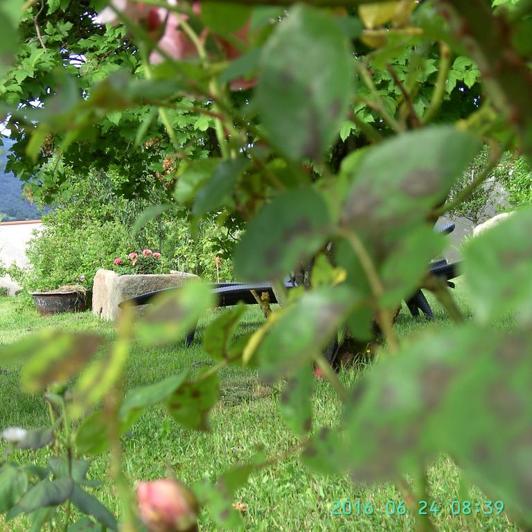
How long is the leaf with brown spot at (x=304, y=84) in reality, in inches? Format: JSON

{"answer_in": 2.0}

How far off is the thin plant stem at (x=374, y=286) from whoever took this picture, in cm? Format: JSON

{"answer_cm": 31.9}

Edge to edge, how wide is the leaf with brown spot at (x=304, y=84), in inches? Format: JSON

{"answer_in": 1.2}

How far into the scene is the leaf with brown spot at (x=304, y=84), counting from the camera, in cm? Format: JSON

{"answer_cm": 31.9}

